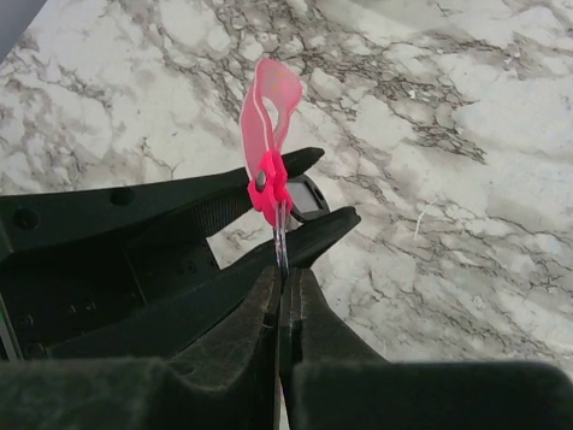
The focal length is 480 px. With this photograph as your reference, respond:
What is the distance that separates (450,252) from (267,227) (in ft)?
0.539

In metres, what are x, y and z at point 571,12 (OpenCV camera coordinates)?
(0.248, -0.176, 0.398)

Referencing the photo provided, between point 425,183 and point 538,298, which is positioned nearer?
point 538,298

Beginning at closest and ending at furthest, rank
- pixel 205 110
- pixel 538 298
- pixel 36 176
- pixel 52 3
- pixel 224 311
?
1. pixel 224 311
2. pixel 538 298
3. pixel 205 110
4. pixel 36 176
5. pixel 52 3

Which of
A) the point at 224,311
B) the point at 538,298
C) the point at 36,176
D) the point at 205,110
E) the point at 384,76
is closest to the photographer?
the point at 224,311

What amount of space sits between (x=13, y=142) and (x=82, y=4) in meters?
0.185

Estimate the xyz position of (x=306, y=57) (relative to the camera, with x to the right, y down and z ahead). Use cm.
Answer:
(2.0, -15.6, 46.9)

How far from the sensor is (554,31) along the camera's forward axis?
0.399 m

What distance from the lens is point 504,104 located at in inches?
15.71

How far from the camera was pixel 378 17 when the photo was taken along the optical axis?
454mm

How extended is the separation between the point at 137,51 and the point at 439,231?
0.383 metres

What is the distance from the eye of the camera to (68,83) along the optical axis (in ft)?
1.831

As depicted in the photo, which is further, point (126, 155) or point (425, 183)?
point (126, 155)

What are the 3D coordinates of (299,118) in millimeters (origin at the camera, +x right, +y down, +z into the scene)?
(12, -92, 457)

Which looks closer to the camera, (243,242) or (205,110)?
(243,242)

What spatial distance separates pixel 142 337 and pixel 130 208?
48mm

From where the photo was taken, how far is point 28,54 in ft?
1.930

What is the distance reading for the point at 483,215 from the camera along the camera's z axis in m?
0.386

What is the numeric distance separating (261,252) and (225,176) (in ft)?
0.113

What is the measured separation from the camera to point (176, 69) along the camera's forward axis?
1.689ft

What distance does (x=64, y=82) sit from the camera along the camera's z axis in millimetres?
561

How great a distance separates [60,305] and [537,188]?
0.357 m

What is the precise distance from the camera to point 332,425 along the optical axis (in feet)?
0.106
